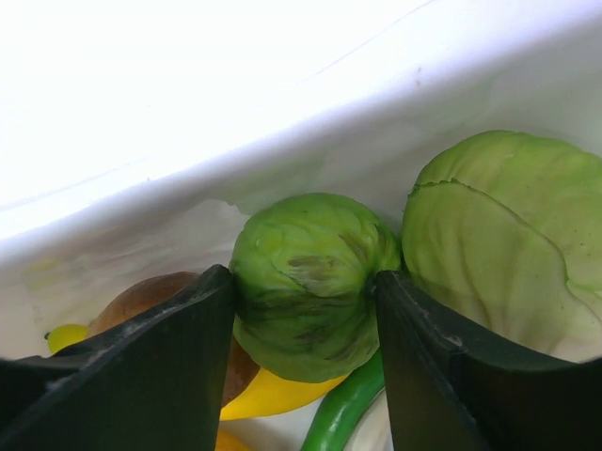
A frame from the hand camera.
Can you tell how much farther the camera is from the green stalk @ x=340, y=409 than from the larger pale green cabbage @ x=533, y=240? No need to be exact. around 72 mm
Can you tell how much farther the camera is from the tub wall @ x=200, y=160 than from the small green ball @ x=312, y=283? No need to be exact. around 101 mm
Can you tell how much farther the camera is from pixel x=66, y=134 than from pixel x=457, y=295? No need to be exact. around 97 mm
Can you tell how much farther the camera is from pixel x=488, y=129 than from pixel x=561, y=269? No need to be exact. around 30 mm
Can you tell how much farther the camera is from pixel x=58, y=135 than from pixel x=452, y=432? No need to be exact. around 159 mm
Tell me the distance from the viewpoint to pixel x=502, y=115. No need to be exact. around 142 mm
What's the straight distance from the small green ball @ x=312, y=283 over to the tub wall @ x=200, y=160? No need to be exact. around 129 mm
